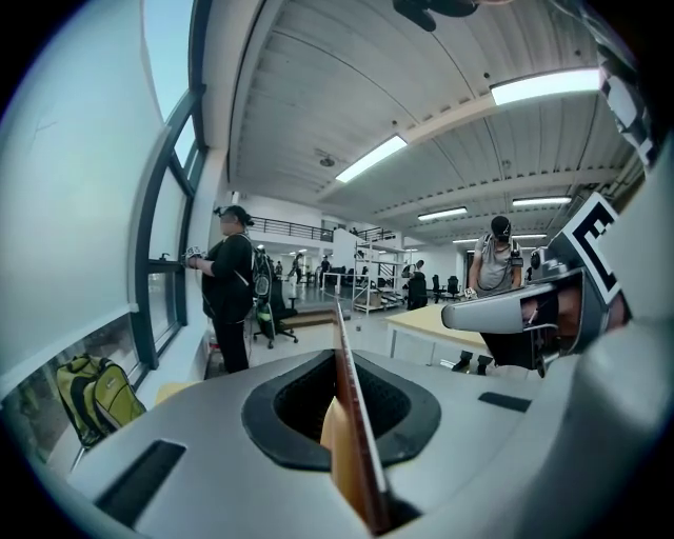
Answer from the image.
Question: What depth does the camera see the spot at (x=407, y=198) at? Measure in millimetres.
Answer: 3289 mm

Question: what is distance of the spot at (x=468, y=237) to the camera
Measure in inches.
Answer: 170.8 in

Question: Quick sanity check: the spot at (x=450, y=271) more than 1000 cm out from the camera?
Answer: no

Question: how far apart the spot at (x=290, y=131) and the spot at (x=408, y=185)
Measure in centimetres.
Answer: 233.1 cm

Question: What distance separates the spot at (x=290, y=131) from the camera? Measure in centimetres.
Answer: 159.3 cm

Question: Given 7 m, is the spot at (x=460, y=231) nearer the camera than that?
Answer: yes

